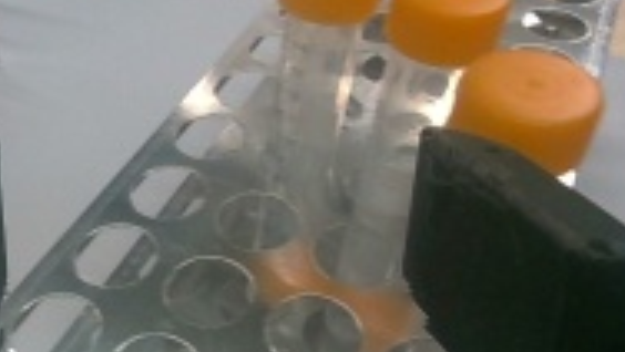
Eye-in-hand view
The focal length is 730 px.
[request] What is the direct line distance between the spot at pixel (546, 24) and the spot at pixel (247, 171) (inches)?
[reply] 4.5 in.
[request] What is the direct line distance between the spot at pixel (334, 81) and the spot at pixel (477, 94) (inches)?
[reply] 1.8 in.
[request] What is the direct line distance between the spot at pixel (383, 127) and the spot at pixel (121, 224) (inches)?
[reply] 2.5 in.
